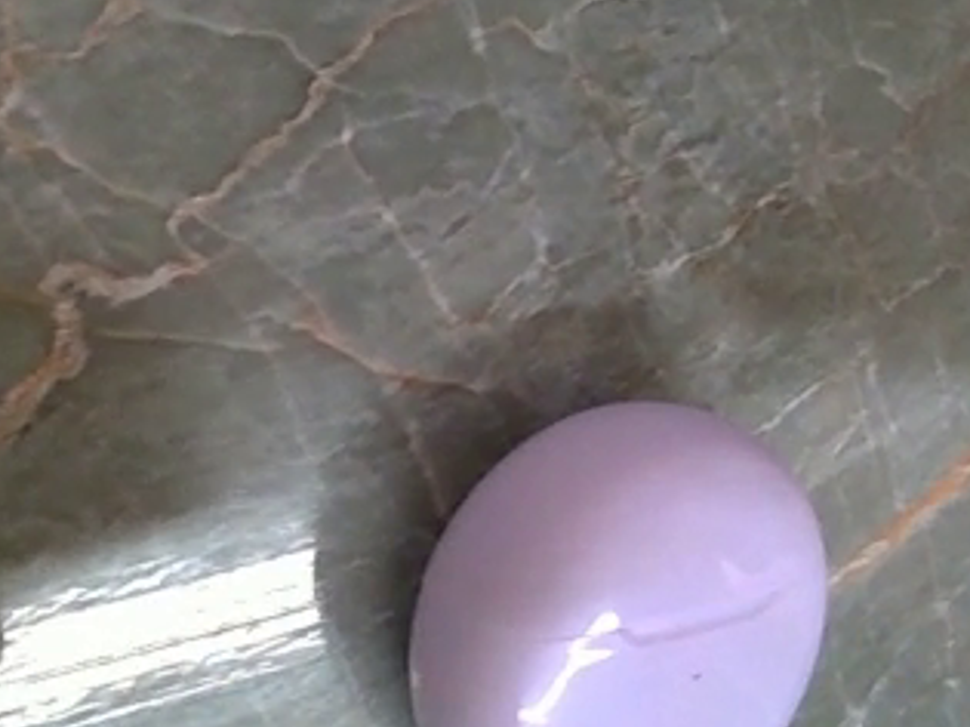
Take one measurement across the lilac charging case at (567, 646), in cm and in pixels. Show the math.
Physical size ≈ 4.7 cm
Edge pixels: (421, 720), (815, 523)
Apparent size = √((815 - 421)² + (720 - 523)²) = 441 px
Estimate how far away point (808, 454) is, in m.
0.15
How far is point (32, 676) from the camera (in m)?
0.11
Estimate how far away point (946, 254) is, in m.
0.16
